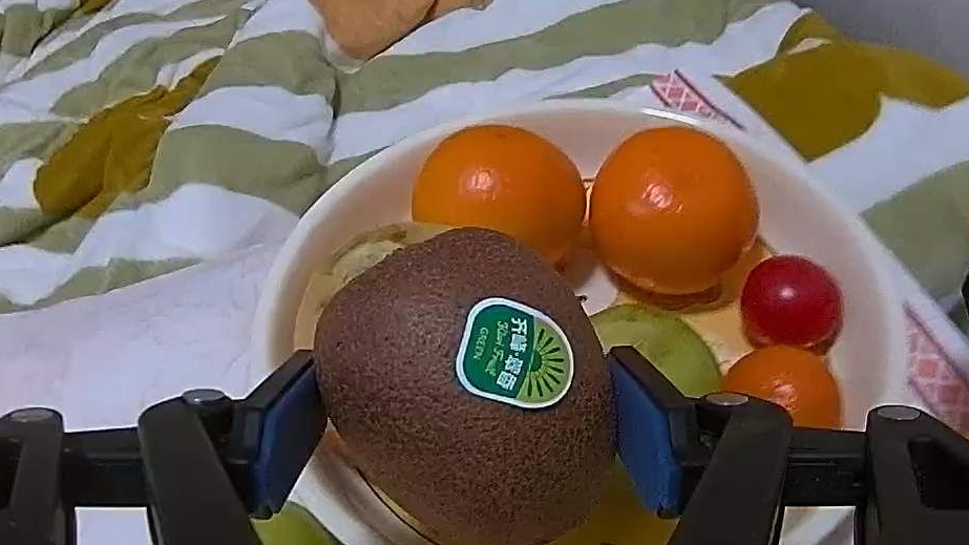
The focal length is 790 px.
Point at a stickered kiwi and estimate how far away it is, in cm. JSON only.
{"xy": [467, 386], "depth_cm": 12.4}
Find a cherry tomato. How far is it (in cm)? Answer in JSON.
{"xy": [790, 302], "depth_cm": 22.6}
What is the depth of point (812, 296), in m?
0.23
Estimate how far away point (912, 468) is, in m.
0.09
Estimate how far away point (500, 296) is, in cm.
13.2
